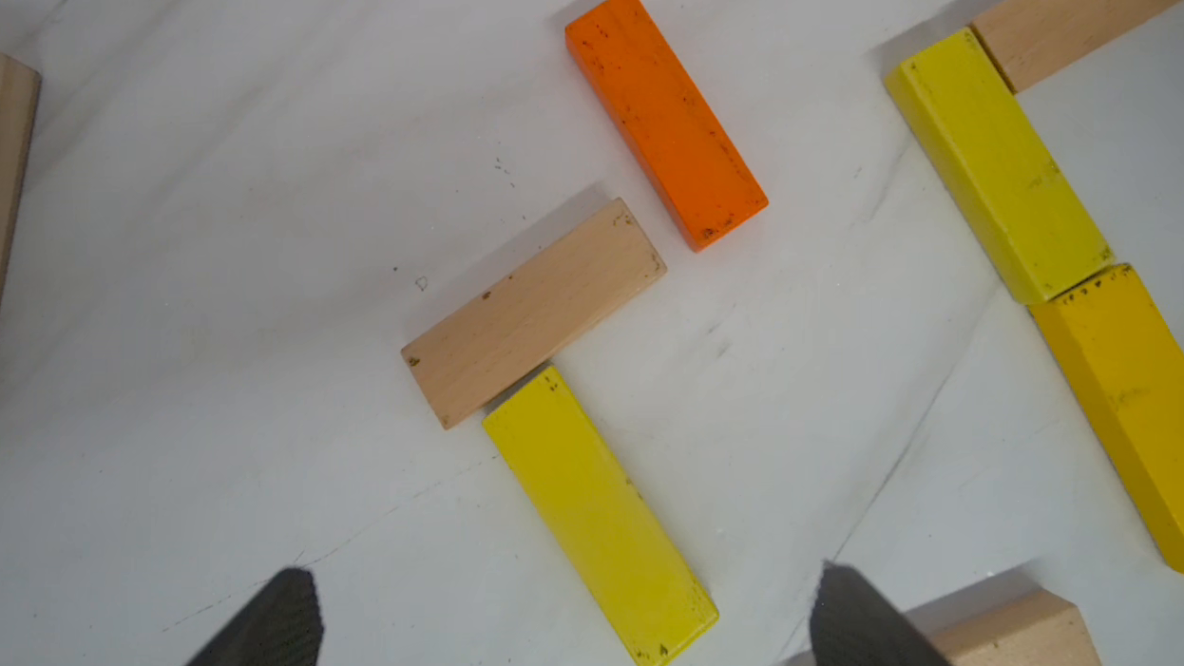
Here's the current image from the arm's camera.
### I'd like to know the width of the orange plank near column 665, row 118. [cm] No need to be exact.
3 centimeters.

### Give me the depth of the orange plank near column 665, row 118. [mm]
222 millimeters.

